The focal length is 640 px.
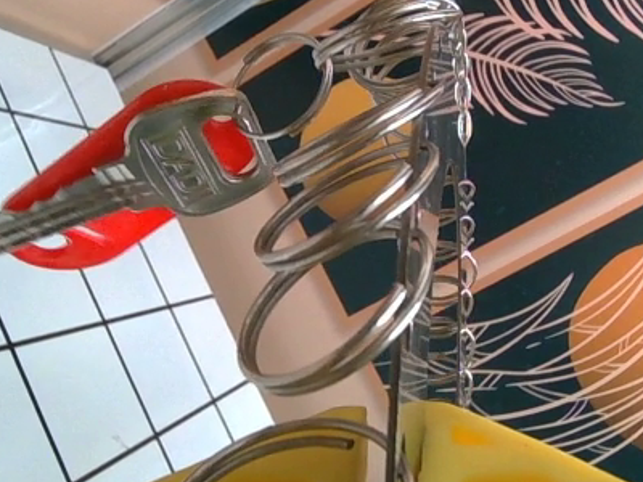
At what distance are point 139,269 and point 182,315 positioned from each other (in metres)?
0.066

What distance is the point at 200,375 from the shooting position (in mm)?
624

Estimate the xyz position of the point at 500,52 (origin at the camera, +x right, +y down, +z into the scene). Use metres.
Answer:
(0.199, -0.210, 0.681)

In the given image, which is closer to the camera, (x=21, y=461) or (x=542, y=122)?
(x=21, y=461)

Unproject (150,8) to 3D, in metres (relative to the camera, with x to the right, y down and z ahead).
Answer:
(-0.201, -0.275, 0.754)

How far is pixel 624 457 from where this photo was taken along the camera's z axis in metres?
0.652

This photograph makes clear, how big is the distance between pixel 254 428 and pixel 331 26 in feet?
1.499

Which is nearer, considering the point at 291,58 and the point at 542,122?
the point at 542,122

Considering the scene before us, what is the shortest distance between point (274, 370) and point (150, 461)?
0.265 metres

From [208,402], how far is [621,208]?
1.514ft

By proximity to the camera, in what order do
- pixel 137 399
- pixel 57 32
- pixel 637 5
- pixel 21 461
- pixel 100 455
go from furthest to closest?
pixel 57 32 > pixel 637 5 > pixel 137 399 > pixel 100 455 > pixel 21 461

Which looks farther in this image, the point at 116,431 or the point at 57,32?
the point at 57,32

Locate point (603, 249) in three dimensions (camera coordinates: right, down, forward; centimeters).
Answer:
(30.0, 1.0, 65.3)

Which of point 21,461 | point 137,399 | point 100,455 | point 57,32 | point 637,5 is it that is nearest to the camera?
point 21,461

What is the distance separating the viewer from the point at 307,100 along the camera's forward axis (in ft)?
2.469

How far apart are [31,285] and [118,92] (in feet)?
1.292

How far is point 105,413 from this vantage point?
1.601 ft

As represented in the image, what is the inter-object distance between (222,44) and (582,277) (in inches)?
19.83

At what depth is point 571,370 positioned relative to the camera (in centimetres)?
66.7

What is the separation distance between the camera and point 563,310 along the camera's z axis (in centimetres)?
66.8

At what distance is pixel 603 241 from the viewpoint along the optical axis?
0.653m

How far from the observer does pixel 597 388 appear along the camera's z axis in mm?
659

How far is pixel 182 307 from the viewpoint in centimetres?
65.5
